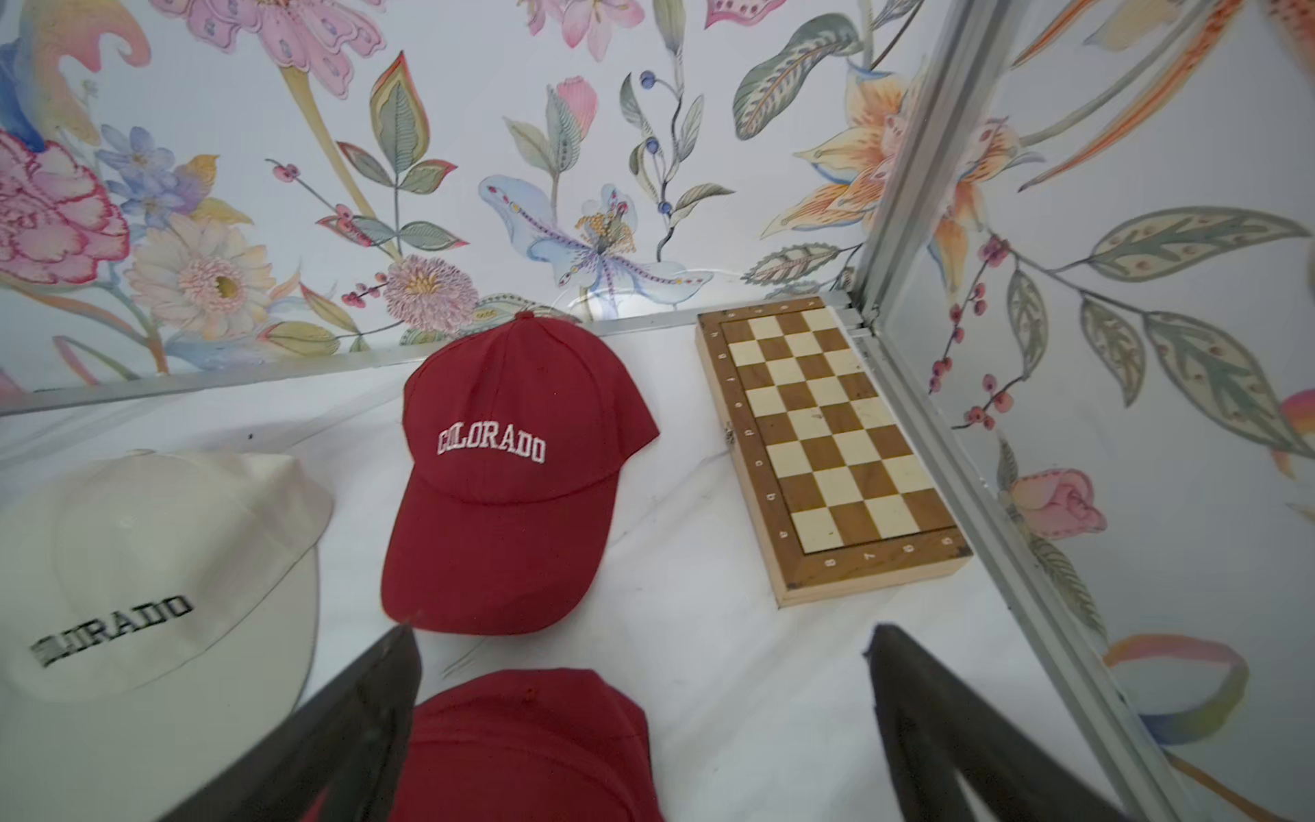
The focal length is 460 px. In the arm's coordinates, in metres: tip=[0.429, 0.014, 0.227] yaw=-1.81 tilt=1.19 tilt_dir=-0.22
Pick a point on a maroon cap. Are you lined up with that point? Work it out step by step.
Maroon cap: at (511, 484)
Where the gripper would land, going straight down: (661, 768)
Offset right in the image ≈ -0.098 m
Offset up in the image ≈ 0.140 m
Image right, in the arm's axes = (cos(yaw), sin(yaw)) = (cos(-1.81), sin(-1.81)) = (-0.237, -0.972)
Image up, in the arm's axes = (-sin(yaw), cos(yaw)) = (0.972, -0.237)
Move = offset right × image right + offset up × image up = -0.098 × (-0.237, -0.972) + 0.140 × (0.972, -0.237) = (0.159, 0.062) m
Target = tip + move = (0.429, 0.014) + (0.159, 0.062) = (0.588, 0.076) m
Distance to move = √(0.159² + 0.062²) = 0.171 m
Lined up (within 0.02 m)? 0.171 ≥ 0.02, so no
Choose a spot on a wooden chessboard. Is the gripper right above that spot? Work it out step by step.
Wooden chessboard: at (825, 449)
Where the gripper would land, going straight down: (661, 768)
Offset right in the image ≈ 0.124 m
Offset up in the image ≈ 0.171 m
Image right, in the arm's axes = (cos(yaw), sin(yaw)) = (cos(-1.81), sin(-1.81)) = (-0.237, -0.972)
Image up, in the arm's axes = (-sin(yaw), cos(yaw)) = (0.972, -0.237)
Move = offset right × image right + offset up × image up = 0.124 × (-0.237, -0.972) + 0.171 × (0.972, -0.237) = (0.137, -0.161) m
Target = tip + move = (0.429, 0.014) + (0.137, -0.161) = (0.566, -0.147) m
Distance to move = √(0.137² + (-0.161)²) = 0.211 m
Lined up (within 0.02 m)? 0.211 ≥ 0.02, so no
